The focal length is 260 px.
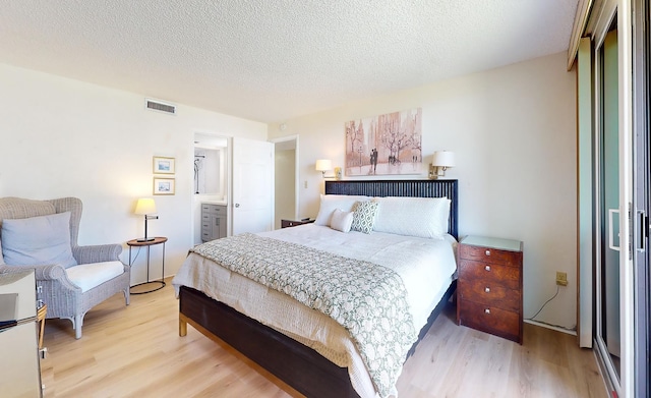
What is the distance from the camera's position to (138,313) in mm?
2537

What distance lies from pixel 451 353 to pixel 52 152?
168 inches

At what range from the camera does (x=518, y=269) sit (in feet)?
6.65

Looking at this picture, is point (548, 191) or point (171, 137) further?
point (171, 137)

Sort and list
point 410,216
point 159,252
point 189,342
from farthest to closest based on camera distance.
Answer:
1. point 159,252
2. point 410,216
3. point 189,342

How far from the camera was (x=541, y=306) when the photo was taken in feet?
7.60

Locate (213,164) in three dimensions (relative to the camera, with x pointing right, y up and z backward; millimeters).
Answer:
(-2631, 810, -5980)

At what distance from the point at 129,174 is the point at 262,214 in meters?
1.95

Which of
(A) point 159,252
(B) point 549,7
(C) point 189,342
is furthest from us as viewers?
(A) point 159,252

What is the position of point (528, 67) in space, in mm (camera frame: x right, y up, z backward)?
(1870, 1209, -2354)

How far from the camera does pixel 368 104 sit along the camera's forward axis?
3.41 meters

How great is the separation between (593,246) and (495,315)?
0.87 meters

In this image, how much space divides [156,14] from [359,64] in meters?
1.65

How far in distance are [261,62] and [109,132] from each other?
2.15 metres

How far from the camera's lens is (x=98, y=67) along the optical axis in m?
2.51

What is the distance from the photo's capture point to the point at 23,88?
2547 mm

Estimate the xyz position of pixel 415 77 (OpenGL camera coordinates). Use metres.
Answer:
(0.97, 1.30, -2.75)

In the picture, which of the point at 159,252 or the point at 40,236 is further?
the point at 159,252

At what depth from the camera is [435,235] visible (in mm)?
2387

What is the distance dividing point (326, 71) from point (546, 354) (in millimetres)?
3028

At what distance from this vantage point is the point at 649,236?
1028mm

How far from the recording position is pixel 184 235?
12.3ft

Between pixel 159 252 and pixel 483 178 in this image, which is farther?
pixel 159 252
